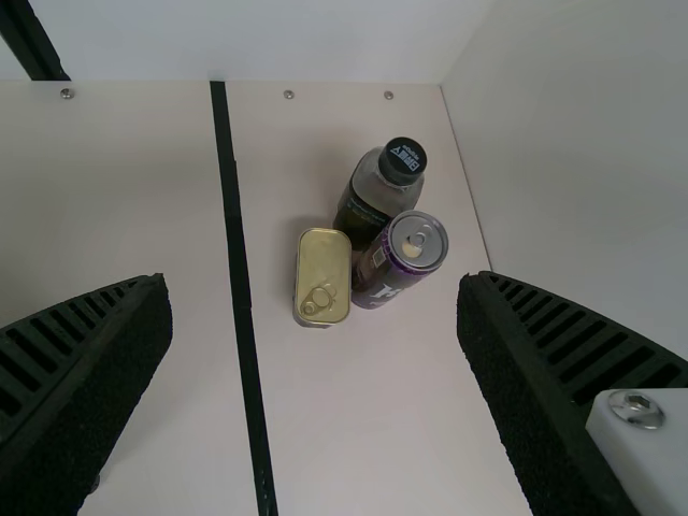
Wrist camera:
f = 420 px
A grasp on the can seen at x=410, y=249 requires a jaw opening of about 2.1 inches.
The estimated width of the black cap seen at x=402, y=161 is 1.5 inches.
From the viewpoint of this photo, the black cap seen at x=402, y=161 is 14.1 inches away.
